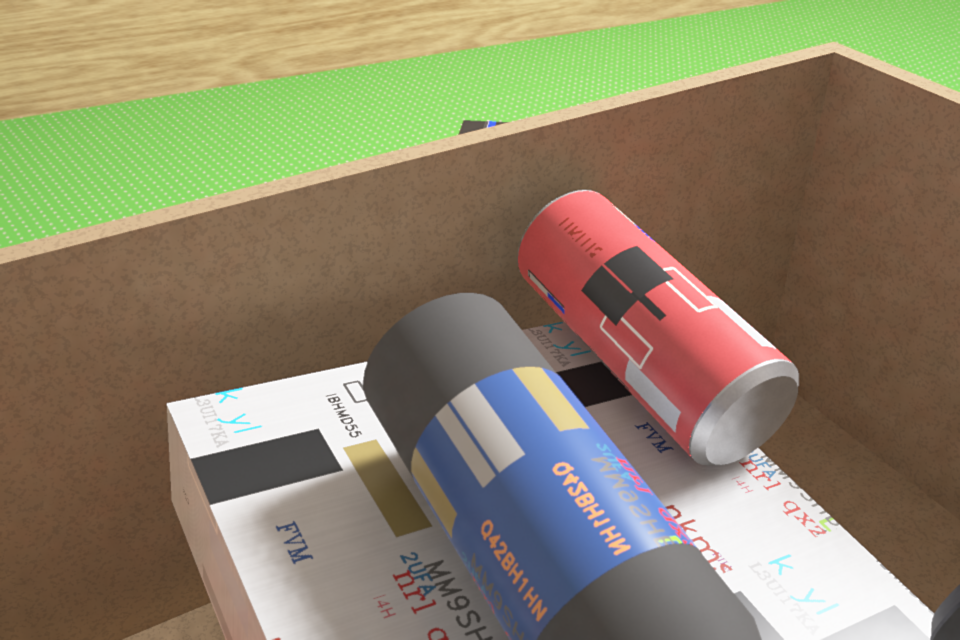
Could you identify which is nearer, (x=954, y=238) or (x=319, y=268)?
(x=319, y=268)

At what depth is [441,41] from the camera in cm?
369.4

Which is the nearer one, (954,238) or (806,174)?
(954,238)

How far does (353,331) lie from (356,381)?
0.053m

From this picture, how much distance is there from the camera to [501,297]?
0.484 meters

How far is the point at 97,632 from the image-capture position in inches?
18.28

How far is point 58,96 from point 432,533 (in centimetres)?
336.6

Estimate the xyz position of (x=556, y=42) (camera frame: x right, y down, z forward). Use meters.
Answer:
(0.301, -1.093, 3.805)

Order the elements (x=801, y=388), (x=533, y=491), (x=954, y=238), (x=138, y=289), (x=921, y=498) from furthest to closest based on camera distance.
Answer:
(x=801, y=388), (x=921, y=498), (x=954, y=238), (x=138, y=289), (x=533, y=491)

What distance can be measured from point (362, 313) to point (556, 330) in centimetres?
9.0

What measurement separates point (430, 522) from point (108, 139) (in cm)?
309.2

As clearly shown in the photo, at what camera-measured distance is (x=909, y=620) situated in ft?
1.096

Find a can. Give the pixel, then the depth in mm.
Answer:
(658,329), 378 mm

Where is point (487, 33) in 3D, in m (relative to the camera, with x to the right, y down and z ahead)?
(0.029, -1.111, 3.749)

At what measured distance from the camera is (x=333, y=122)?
126.50 inches

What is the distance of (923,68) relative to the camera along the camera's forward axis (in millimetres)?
3553

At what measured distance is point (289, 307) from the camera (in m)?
0.423

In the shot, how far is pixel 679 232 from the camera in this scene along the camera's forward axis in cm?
52.5
